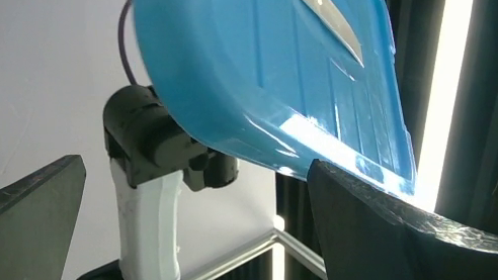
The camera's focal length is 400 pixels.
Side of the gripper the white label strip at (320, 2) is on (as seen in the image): right
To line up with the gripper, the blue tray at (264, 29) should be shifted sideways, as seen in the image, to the left.
